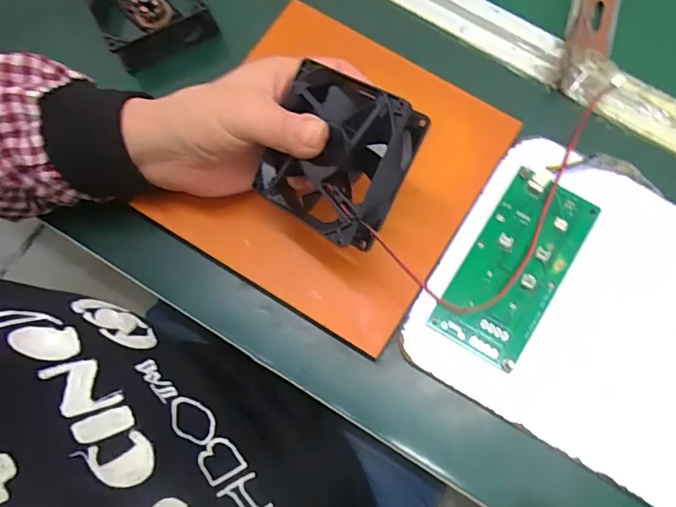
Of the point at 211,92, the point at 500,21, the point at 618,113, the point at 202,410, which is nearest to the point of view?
the point at 202,410

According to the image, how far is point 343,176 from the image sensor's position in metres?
0.266

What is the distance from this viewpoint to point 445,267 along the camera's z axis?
311mm

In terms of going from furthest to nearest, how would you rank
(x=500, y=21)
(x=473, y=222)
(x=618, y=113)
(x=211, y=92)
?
(x=500, y=21) → (x=618, y=113) → (x=473, y=222) → (x=211, y=92)

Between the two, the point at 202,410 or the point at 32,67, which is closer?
the point at 202,410

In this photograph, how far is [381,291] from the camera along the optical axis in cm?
30.2

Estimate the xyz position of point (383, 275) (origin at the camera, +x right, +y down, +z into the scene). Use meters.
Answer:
(0.032, 0.016, 0.304)

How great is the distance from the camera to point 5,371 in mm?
207

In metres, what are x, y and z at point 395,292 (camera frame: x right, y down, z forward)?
(0.039, 0.026, 0.298)

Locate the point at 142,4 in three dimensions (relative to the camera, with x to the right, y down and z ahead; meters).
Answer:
(-0.147, -0.190, 0.405)

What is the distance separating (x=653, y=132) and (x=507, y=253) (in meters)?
0.167

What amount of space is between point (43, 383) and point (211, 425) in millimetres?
77

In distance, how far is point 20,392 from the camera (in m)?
0.204

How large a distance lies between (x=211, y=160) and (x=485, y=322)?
0.196m

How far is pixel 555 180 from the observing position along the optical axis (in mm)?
312

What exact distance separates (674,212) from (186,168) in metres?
0.327

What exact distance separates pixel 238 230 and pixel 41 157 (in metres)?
0.116

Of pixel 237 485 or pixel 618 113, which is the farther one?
pixel 618 113

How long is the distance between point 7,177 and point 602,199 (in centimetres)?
38.3

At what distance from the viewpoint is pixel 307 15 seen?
1.246ft

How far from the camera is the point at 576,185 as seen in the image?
1.026ft

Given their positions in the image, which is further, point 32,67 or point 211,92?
point 32,67

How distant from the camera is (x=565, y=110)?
1.222 feet
